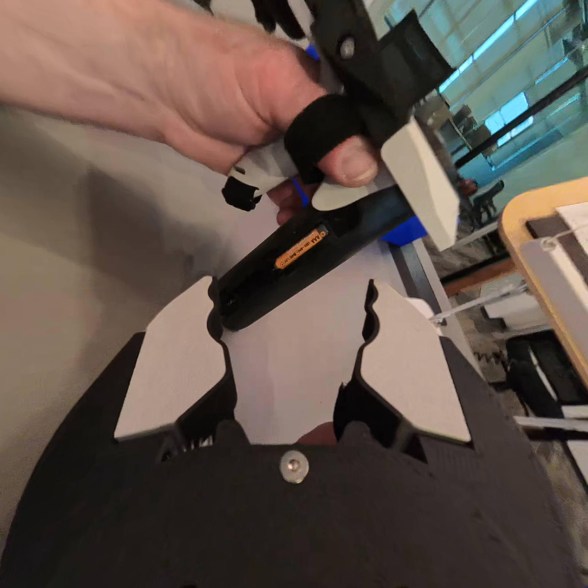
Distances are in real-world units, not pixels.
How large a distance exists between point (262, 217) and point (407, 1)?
576.3cm

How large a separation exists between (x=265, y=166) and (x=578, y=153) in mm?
5807

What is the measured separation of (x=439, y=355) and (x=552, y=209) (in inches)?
12.81

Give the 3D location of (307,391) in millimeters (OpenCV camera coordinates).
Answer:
(12, 86, 218)

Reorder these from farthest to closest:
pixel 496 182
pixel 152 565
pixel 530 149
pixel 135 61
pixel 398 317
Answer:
pixel 496 182 > pixel 530 149 > pixel 135 61 > pixel 398 317 > pixel 152 565

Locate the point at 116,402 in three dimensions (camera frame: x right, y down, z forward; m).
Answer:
(-0.046, 0.028, 0.064)

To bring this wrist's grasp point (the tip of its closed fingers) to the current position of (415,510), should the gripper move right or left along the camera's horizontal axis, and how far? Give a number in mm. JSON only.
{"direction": "right", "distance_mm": 22}

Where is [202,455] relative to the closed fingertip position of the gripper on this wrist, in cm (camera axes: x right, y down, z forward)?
(-1.9, 4.2, -9.4)

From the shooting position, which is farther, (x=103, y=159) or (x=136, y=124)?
(x=103, y=159)

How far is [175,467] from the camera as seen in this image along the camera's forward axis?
0.160 feet

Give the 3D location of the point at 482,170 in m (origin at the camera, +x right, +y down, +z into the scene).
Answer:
(3.782, -2.478, 4.958)

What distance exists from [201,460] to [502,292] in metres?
0.359

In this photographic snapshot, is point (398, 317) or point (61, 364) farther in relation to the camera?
point (61, 364)

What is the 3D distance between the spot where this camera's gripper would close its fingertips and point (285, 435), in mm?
126

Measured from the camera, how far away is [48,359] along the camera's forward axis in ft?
0.421

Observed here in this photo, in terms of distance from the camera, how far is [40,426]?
0.386 feet

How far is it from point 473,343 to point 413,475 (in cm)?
332.5

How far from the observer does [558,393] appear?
1693 mm

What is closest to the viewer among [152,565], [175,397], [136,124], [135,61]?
[152,565]

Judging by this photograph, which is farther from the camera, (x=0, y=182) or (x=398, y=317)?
(x=0, y=182)

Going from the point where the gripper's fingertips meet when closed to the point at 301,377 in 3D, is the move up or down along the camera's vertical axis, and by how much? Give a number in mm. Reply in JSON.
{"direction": "down", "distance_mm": 83}

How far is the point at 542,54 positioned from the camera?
4.200m

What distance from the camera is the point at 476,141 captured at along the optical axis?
4.760 m

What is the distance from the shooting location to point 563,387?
5.479 ft

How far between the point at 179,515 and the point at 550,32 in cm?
728.5

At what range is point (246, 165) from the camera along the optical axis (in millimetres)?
161

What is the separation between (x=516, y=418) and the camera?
295 mm
